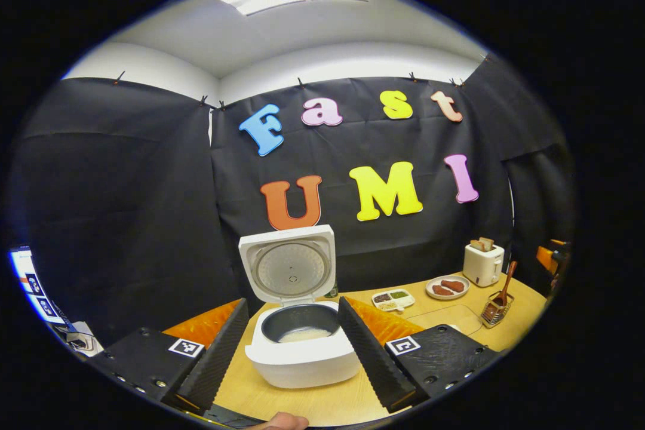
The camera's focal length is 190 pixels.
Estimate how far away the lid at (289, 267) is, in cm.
47.6
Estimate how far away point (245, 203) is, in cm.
93.9
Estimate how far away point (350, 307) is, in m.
0.122
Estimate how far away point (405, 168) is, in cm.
77.5
